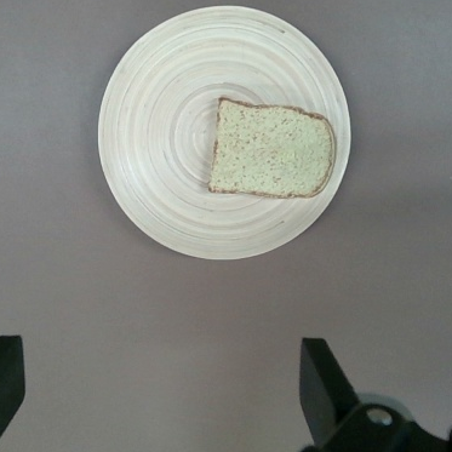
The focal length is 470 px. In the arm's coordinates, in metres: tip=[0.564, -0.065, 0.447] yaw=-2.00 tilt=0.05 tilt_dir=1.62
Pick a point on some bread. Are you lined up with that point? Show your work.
Bread: pixel (275, 152)
Going straight down, the gripper lands at: (198, 199)
Offset right in the picture: about 0.095 m
Offset up in the picture: about 0.059 m
Picture right, in the arm's axes = (cos(yaw), sin(yaw)) = (cos(-2.00), sin(-2.00)) = (-0.416, -0.909)
Picture up, in the arm's axes = (-sin(yaw), cos(yaw)) = (0.909, -0.416)
Move = offset right * picture right + offset up * picture up = 0.095 * (-0.416, -0.909) + 0.059 * (0.909, -0.416) = (0.014, -0.111) m
Target = tip + move = (0.564, -0.065) + (0.014, -0.111) = (0.578, -0.176) m
Length of the move = sqrt(0.014^2 + (-0.111)^2) = 0.112 m
Lined up (within 0.02 m)? 0.112 >= 0.02, so no
